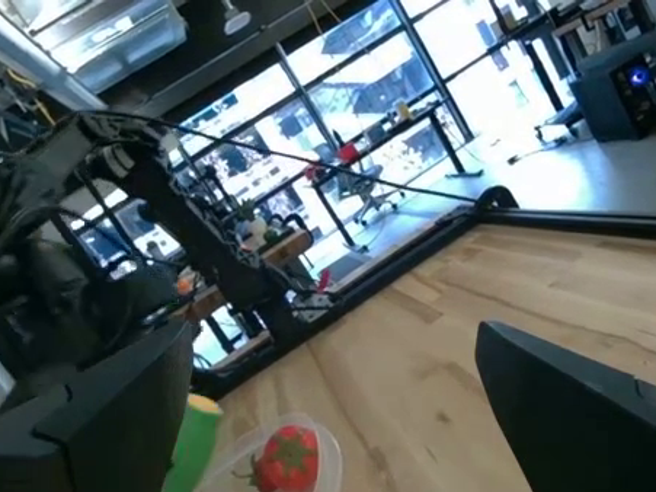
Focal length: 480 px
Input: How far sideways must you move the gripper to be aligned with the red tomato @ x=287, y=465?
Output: 2.5 cm left
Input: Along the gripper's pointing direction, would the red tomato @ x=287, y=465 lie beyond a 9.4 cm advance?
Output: yes
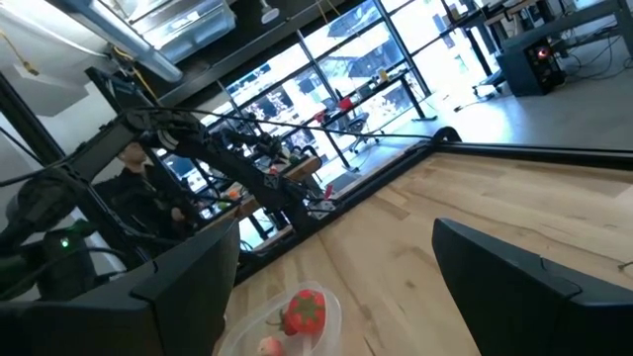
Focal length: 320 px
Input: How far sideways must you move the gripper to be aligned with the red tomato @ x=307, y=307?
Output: 2.2 cm left
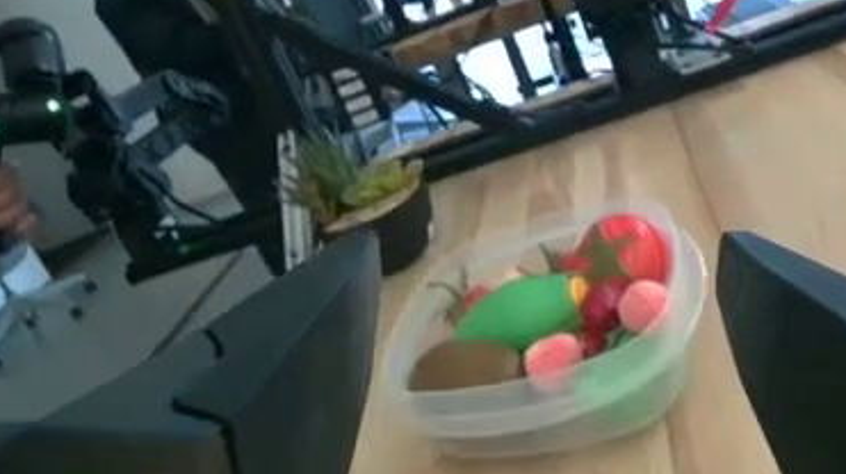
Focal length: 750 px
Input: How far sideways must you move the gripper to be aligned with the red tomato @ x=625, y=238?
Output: 5.9 cm right
